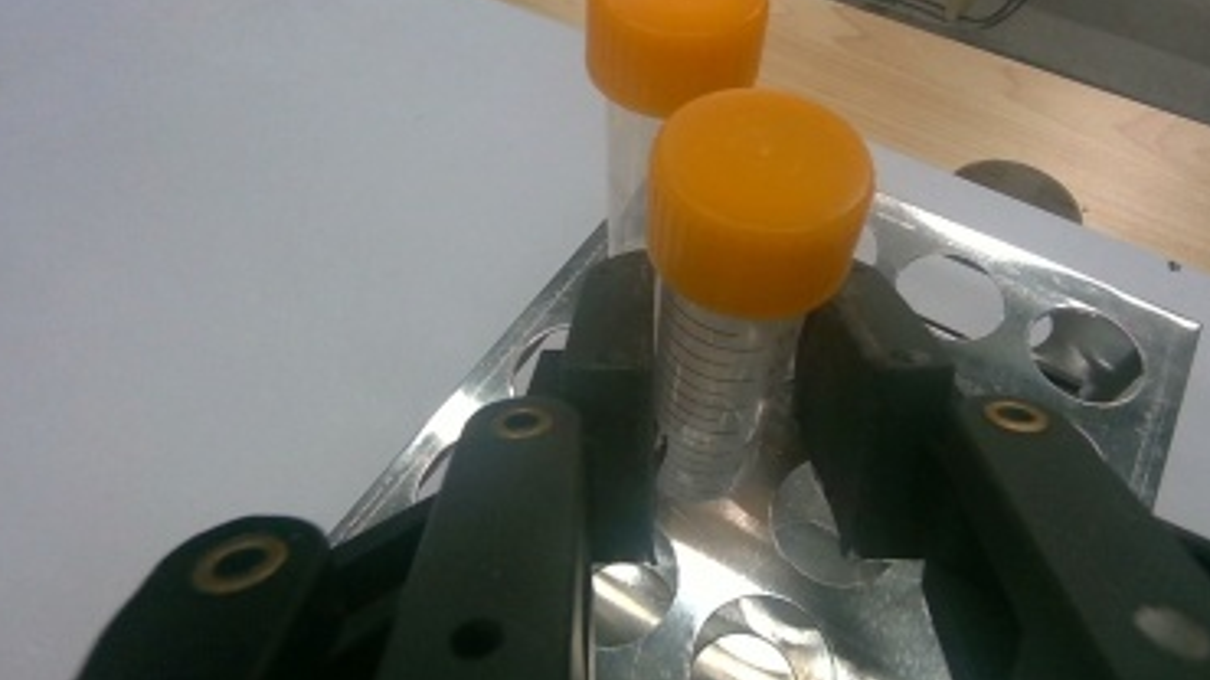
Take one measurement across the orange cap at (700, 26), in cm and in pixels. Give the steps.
Real size ≈ 2.0 cm
Edge pixels: (587, 26), (763, 26)
Size in pixels = 763 − 587 = 176 px
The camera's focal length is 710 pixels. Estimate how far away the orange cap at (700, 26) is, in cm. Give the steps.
Depth = focal length × real size / size in pixels = 710 × 2.0 / 176 = 8.1 cm
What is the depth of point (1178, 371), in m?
0.116
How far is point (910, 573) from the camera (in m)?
0.087
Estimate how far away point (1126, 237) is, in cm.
25.1
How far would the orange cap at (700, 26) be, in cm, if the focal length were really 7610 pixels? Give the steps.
Depth = focal length × real size / size in pixels = 7610 × 2.0 / 176 = 86.5 cm
